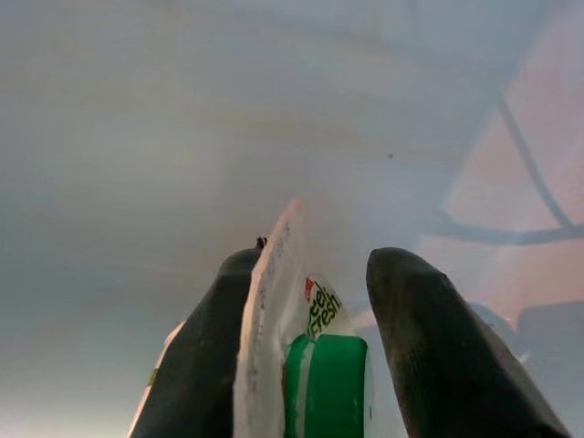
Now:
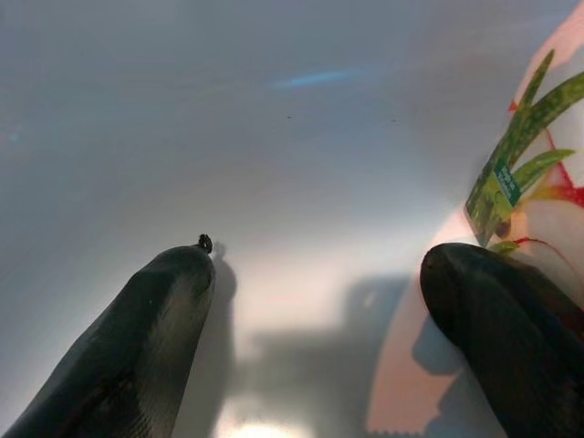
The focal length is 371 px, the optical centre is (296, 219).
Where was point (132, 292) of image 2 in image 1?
on the gripper
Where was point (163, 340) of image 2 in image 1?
on the gripper
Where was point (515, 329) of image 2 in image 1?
on the gripper
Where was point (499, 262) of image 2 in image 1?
on the gripper
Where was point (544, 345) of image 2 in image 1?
on the gripper
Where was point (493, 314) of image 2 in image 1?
on the gripper
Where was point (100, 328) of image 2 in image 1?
on the gripper
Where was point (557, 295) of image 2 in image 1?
on the gripper
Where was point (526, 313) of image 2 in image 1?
on the gripper
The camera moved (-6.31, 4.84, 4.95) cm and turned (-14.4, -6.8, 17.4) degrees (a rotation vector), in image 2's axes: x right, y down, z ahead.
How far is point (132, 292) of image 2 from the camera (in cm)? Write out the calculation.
In image 1: it moves with the camera, so can't triangulate
Depth by eye ≈ 7.0 cm
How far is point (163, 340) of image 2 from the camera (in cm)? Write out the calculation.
In image 1: it moves with the camera, so can't triangulate
Depth by eye ≈ 6.9 cm
